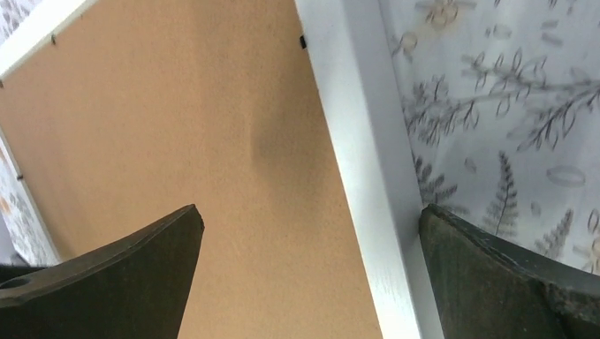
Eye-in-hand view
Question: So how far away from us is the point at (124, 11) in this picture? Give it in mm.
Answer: 217

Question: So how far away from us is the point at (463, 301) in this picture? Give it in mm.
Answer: 105

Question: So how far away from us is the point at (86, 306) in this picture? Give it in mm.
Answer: 76

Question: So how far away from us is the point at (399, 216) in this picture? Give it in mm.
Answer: 144

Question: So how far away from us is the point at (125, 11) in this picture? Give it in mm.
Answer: 216

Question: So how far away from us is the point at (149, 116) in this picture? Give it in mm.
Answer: 233

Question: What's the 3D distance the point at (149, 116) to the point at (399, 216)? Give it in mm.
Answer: 164

